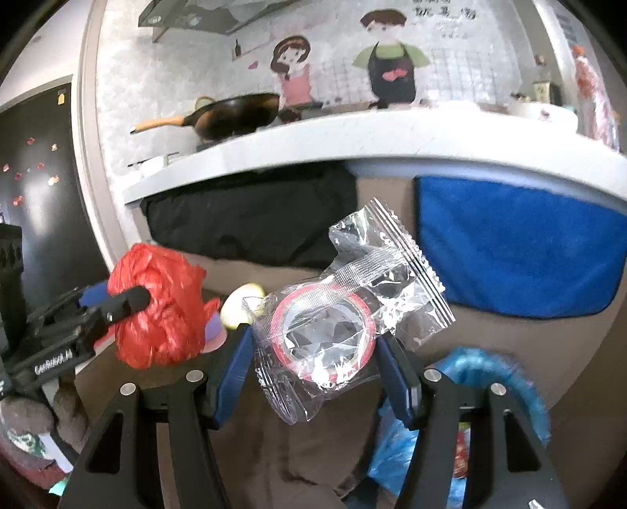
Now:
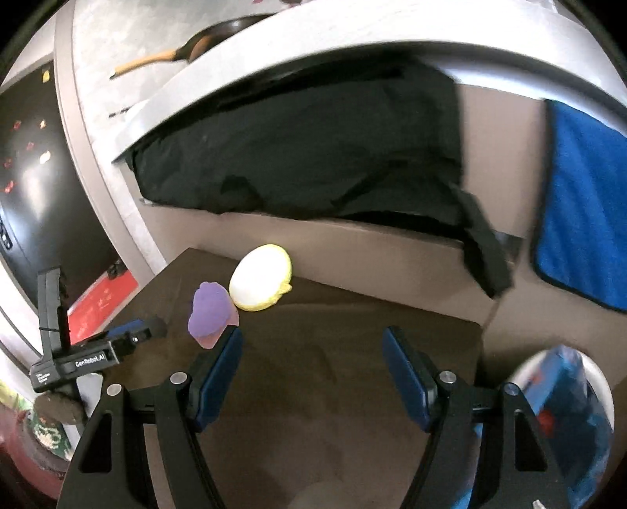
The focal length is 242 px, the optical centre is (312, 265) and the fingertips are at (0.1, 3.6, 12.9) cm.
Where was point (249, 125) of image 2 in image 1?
[239, 201]
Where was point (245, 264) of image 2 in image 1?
[233, 297]
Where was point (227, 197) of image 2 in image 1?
[222, 248]
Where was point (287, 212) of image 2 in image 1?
[261, 260]
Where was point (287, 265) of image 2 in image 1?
[262, 298]
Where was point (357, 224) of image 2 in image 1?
[304, 269]
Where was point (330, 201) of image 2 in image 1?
[288, 254]
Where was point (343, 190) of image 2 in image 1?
[295, 247]
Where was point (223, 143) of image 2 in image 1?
[221, 211]
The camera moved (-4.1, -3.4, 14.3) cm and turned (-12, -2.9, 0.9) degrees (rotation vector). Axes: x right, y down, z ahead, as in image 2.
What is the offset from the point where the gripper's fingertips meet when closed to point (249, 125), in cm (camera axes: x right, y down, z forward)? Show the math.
Match in image 1: (239, 201)
Lens distortion: too large to triangulate
Depth: about 23.1 cm
Right of the camera: about -7.0 cm
Down from the camera: about -15.7 cm
Offset = (right, down, depth) - fingertips = (-7.0, -15.7, 23.1) - (0.1, 3.6, 12.9) = (-7.1, -19.3, 10.2) cm
Between the fingers? no
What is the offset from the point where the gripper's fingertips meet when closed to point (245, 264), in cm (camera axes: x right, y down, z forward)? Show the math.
Match in image 1: (233, 297)
Lens distortion: too large to triangulate
Depth: about 36.6 cm
Right of the camera: about -10.4 cm
Down from the camera: about -0.2 cm
Offset = (right, down, depth) - fingertips = (-10.4, -0.2, 36.6) - (0.1, 3.6, 12.9) = (-10.5, -3.8, 23.7) cm
Between the fingers? no
